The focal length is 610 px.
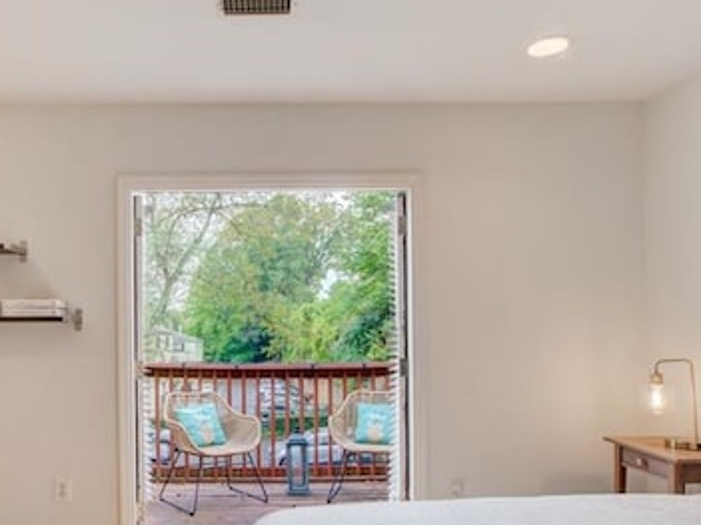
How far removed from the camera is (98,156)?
10.5 feet

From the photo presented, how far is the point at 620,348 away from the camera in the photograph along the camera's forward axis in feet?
11.8

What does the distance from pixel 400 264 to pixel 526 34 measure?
4.26 ft

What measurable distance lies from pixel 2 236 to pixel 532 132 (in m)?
2.92

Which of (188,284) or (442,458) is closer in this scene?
(442,458)

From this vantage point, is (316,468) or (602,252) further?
(316,468)

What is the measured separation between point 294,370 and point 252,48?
3.27m

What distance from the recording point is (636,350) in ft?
11.8

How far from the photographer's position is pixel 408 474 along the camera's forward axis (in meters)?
3.38

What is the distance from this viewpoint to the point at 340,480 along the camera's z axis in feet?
16.8

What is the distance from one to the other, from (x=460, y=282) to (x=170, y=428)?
2.49m

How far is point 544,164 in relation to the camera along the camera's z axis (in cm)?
361

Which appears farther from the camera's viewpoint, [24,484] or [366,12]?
[24,484]

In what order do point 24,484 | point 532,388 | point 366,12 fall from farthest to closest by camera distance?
1. point 532,388
2. point 24,484
3. point 366,12

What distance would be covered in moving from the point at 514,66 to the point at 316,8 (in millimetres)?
1115

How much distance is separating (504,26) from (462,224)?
110 cm

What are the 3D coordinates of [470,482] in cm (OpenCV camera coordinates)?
(64, 120, 337)

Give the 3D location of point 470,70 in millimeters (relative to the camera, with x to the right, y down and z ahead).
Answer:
(531, -880, 3106)

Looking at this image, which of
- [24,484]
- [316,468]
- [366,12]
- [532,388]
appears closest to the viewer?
[366,12]

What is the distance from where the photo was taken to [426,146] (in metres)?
3.51

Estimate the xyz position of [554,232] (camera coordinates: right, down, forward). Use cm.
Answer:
(107, -14, 359)

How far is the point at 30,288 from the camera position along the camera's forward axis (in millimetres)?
3063

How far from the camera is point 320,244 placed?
6.09 metres
